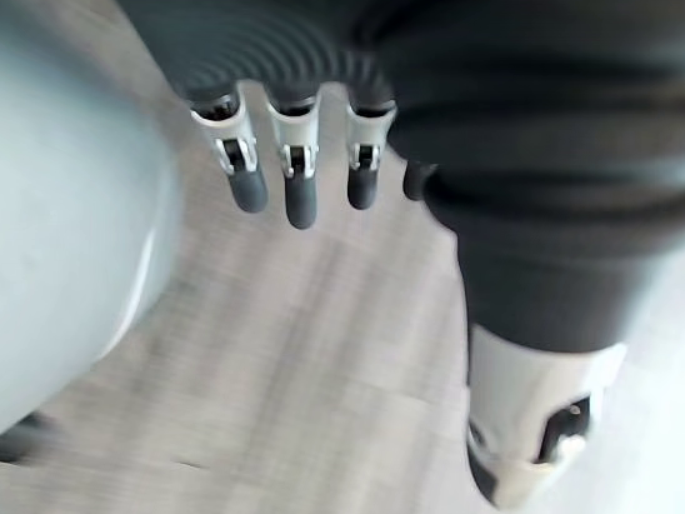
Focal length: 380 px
please estimate depth for the spot at [54, 334]
Use centimeters. Format: JSON
=> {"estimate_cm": 13.6}
Is the spot at [81, 124] farther from the camera than the spot at [146, 362], or is it the other way around? Format: JSON
=> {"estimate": "spot at [146, 362]"}
Give me the depth of the spot at [306, 129]. Use centimeters. Format: JSON
=> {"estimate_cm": 16.6}
Guess how far the spot at [356, 5] is from the lens. Use centimeters. Format: JSON
=> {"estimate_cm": 5.0}
